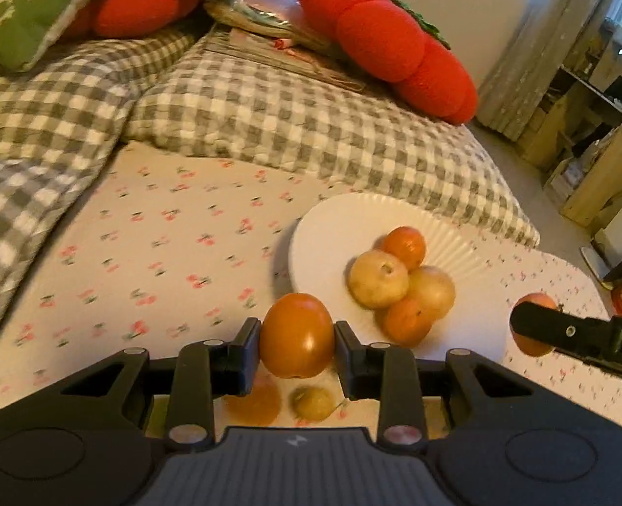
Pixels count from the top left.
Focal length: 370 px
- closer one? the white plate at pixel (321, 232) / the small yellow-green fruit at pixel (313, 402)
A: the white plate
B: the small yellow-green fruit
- B
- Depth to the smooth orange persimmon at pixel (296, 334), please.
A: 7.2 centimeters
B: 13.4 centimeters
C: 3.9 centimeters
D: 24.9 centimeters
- B
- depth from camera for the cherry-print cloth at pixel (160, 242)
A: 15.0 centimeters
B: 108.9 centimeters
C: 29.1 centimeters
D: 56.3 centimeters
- C
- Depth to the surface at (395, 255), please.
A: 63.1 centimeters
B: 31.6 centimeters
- B
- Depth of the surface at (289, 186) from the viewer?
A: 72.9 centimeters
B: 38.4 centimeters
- B
